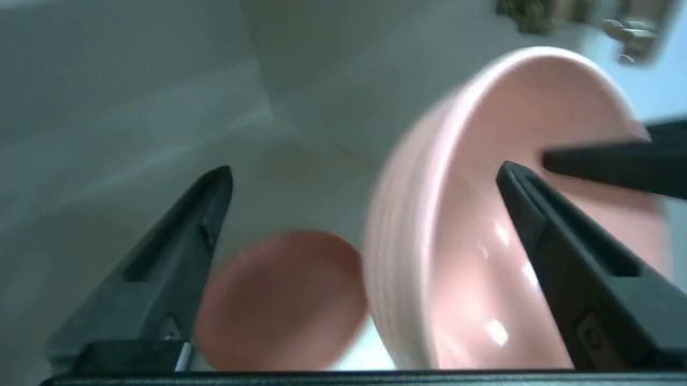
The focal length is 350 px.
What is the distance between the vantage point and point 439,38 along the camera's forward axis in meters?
0.334

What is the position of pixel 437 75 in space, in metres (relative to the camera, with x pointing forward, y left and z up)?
(0.355, -0.091, 0.127)

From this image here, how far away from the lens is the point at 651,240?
162 millimetres

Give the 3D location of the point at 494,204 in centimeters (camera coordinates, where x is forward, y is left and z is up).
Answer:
(18.4, -7.7, -0.1)

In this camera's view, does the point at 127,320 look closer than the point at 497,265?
Yes

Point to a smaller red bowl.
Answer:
(281, 298)

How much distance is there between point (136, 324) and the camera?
0.072m

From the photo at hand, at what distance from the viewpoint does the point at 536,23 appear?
0.265 metres

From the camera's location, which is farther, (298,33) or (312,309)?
(298,33)

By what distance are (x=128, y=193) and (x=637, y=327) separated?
0.613m

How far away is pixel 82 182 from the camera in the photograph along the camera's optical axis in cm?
53.7

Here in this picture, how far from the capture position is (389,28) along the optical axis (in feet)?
1.231

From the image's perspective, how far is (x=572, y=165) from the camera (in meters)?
0.165

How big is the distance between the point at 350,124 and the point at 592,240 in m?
0.430

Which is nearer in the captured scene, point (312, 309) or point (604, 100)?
point (604, 100)

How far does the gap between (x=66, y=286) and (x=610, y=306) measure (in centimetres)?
50.7

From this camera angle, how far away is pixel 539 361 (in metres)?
0.165

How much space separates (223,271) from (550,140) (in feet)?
1.060
